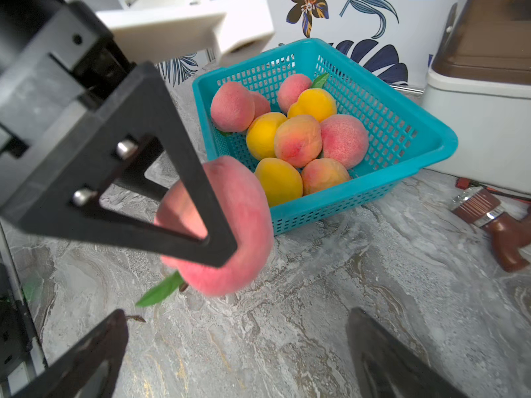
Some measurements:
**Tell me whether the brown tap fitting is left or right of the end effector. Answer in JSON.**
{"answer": "right"}

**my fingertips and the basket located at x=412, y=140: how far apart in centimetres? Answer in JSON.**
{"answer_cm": 29.7}

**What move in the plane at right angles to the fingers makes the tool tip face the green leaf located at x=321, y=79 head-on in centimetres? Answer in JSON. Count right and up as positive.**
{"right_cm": 14.5, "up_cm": 8.2}

